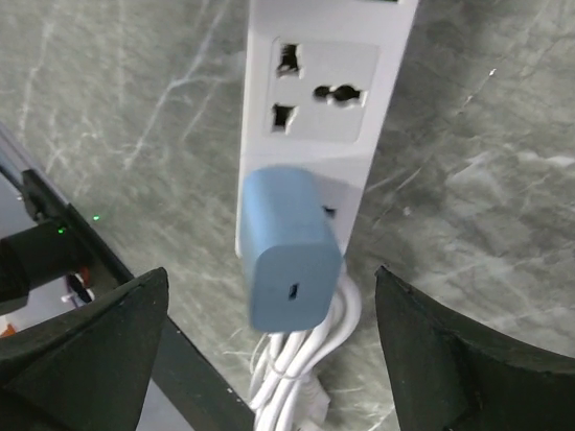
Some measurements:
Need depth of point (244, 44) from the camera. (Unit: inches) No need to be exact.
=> 9
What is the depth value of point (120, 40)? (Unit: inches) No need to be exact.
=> 11
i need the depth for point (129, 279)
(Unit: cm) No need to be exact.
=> 42
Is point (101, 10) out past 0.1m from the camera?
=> Yes
